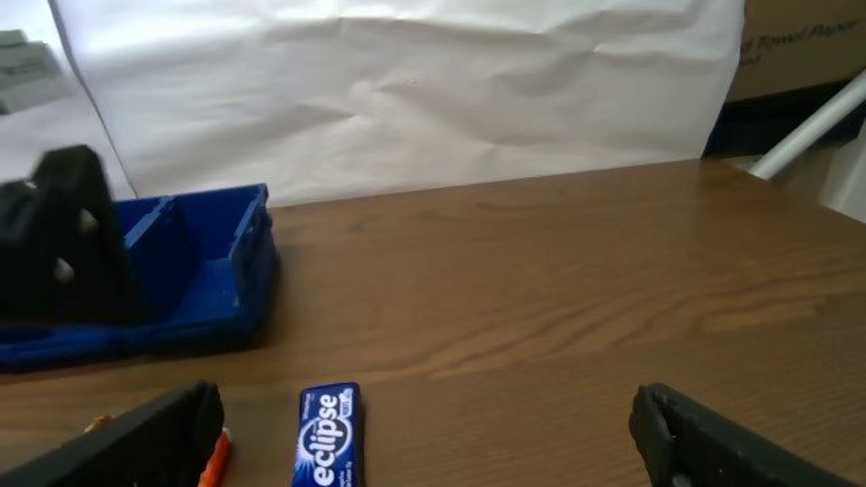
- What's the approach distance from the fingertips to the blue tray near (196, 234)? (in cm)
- 34.0 cm
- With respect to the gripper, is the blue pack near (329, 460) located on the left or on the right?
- Left
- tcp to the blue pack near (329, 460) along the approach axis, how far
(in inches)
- 3.4 in
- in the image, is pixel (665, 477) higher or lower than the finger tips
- Lower
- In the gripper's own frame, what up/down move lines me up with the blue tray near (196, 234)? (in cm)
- Down by 13.6 cm
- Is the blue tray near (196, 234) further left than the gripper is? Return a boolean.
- True
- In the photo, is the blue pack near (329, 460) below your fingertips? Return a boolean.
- True
